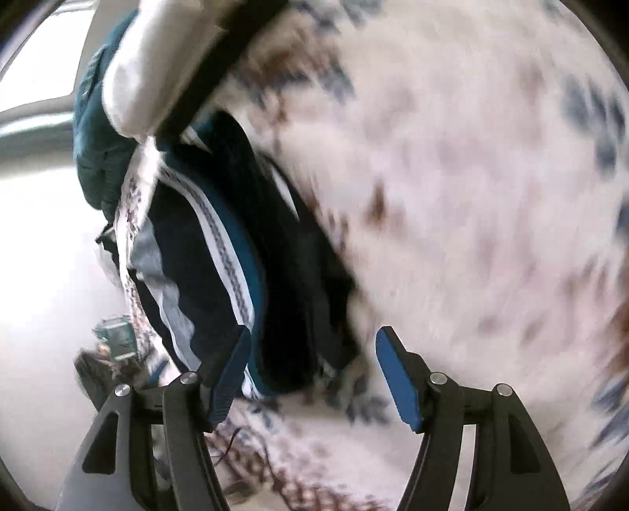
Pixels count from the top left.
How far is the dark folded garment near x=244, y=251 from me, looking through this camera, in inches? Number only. 5.9
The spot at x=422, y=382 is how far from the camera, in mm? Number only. 70
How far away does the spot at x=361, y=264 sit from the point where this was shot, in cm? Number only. 13.9
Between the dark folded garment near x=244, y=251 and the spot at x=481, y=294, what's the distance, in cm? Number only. 14.2
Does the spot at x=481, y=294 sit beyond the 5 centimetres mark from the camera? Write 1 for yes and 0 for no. 1
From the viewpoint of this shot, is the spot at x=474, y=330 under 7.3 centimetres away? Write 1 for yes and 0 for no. 0
